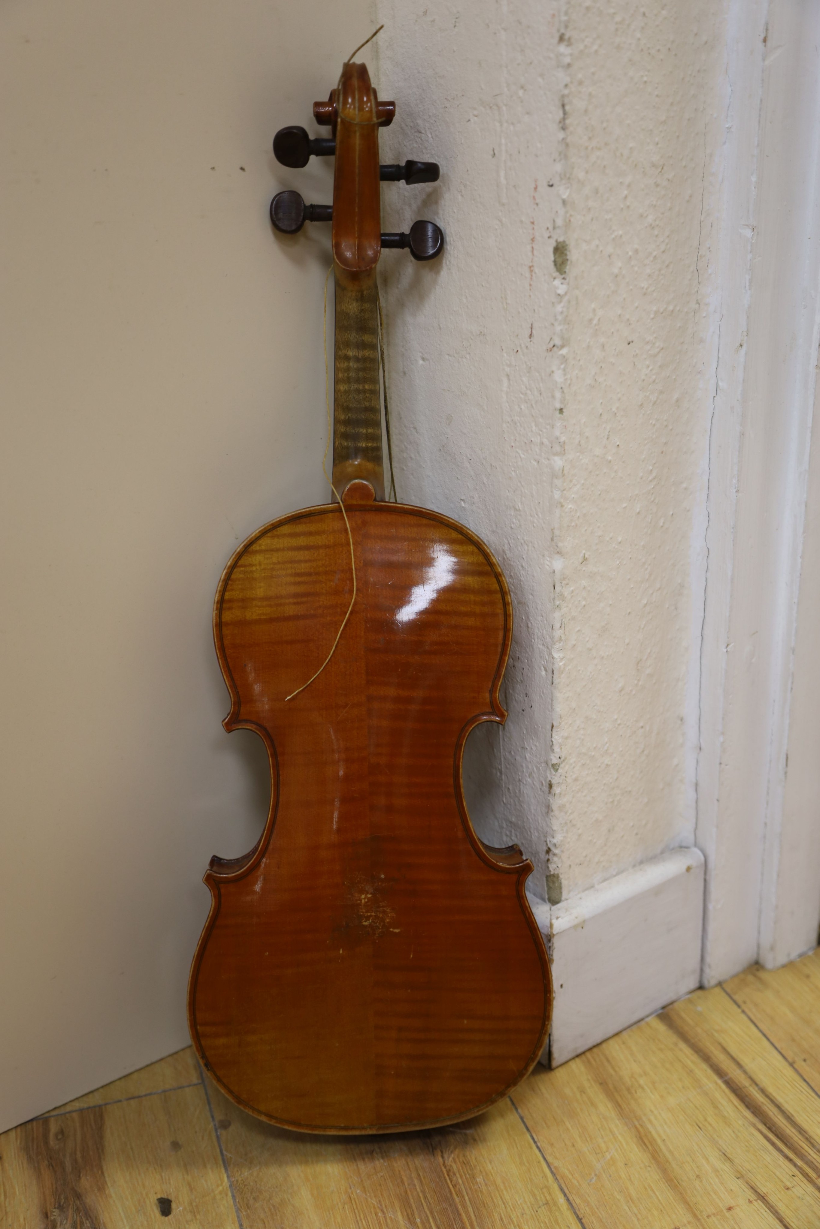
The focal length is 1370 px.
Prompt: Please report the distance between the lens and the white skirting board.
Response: 87.8 cm.

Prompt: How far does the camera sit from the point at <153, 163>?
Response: 75.4 cm.

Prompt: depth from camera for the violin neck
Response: 77.6 cm.

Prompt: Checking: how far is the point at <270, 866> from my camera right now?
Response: 75.2 cm.

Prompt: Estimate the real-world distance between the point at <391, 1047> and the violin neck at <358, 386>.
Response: 37.7 cm.

